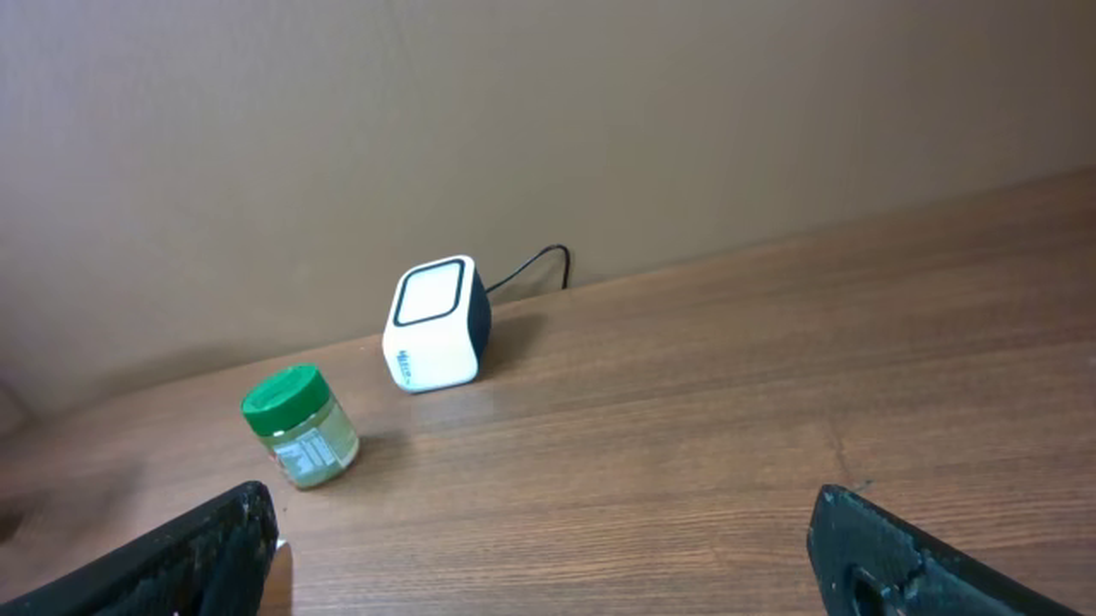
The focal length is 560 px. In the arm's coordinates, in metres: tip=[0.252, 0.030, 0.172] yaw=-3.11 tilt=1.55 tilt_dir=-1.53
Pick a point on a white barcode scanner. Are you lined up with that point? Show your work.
White barcode scanner: at (439, 315)
Going straight down, the gripper lands: below the image
Gap right in the image ≈ -0.145 m
Gap up in the image ≈ 0.397 m
Image right, in the arm's axes = (cos(yaw), sin(yaw)) = (cos(-3.11), sin(-3.11)) = (-1.000, -0.032)
Image up, in the arm's axes = (-sin(yaw), cos(yaw)) = (0.032, -1.000)
Move = gap right × image right + gap up × image up = -0.145 × (-1.000, -0.032) + 0.397 × (0.032, -1.000) = (0.158, -0.392) m
New position = tip + move = (0.252, 0.030) + (0.158, -0.392) = (0.410, -0.362) m
Length of the move = √(0.158² + (-0.392)²) = 0.423 m
Lined up (within 0.02 m)? 0.423 ≥ 0.02, so no
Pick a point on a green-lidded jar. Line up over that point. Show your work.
Green-lidded jar: at (295, 416)
Going straight down, the gripper lands: below the image
Gap right in the image ≈ -0.241 m
Gap up in the image ≈ 0.277 m
Image right, in the arm's axes = (cos(yaw), sin(yaw)) = (cos(-3.11), sin(-3.11)) = (-1.000, -0.032)
Image up, in the arm's axes = (-sin(yaw), cos(yaw)) = (0.032, -1.000)
Move = gap right × image right + gap up × image up = -0.241 × (-1.000, -0.032) + 0.277 × (0.032, -1.000) = (0.250, -0.269) m
New position = tip + move = (0.252, 0.030) + (0.250, -0.269) = (0.502, -0.239) m
Length of the move = √(0.250² + (-0.269)²) = 0.367 m
Already lined up (within 0.02 m)? 0.367 ≥ 0.02, so no
